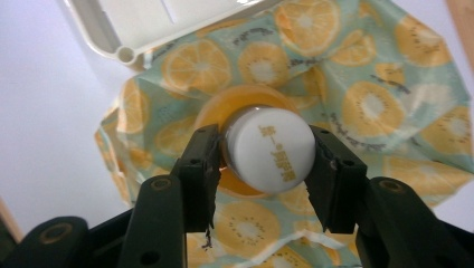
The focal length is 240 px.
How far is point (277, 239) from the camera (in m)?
0.184
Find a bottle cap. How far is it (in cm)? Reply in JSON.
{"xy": [271, 142], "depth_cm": 8.8}
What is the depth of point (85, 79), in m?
0.227
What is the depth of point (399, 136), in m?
0.183
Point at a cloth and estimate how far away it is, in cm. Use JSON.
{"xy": [356, 61], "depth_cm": 20.5}
